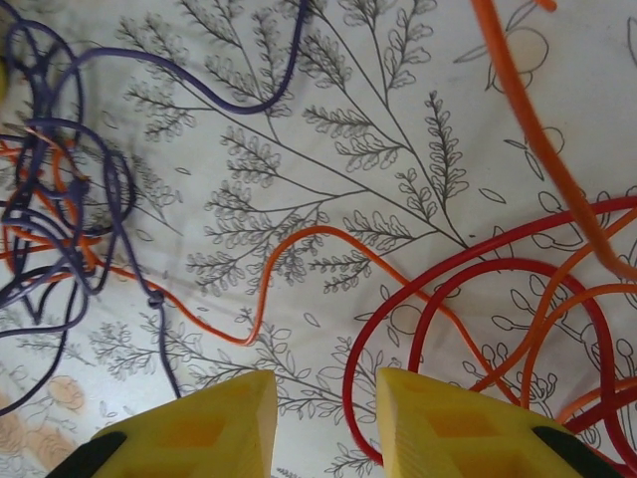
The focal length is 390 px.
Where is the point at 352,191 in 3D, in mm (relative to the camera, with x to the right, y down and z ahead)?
(8, -12, 102)

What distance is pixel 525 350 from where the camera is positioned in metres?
0.10

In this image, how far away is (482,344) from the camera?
0.10 m

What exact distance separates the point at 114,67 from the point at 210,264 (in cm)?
6.5

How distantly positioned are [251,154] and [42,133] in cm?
7.0

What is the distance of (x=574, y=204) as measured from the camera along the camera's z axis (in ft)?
0.28

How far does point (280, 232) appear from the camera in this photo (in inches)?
4.37

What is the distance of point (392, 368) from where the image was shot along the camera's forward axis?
0.09 meters

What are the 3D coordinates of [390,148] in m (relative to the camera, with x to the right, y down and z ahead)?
(0.017, -0.022, 0.096)

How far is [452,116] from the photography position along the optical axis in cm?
9.0

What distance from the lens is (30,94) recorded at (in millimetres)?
125

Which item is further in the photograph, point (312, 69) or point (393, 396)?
point (312, 69)

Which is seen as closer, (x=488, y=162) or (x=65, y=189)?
(x=488, y=162)

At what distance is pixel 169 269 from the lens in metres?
0.13

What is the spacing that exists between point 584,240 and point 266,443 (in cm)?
8.4

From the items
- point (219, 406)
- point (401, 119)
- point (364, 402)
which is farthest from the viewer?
point (364, 402)

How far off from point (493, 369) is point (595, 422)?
0.02 metres
